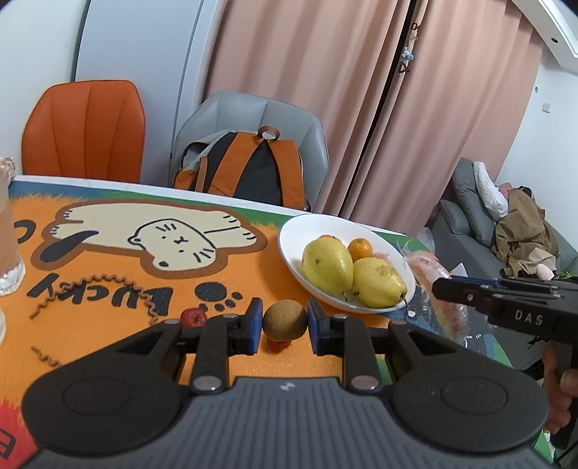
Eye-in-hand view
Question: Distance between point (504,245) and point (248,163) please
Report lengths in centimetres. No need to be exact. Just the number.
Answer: 193

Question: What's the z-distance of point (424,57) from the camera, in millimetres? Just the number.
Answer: 1195

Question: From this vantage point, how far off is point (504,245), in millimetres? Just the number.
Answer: 1520

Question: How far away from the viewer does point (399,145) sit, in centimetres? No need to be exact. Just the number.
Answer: 154

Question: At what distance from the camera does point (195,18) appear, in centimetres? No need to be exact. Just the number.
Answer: 67

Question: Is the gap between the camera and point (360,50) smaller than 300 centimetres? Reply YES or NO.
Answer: YES

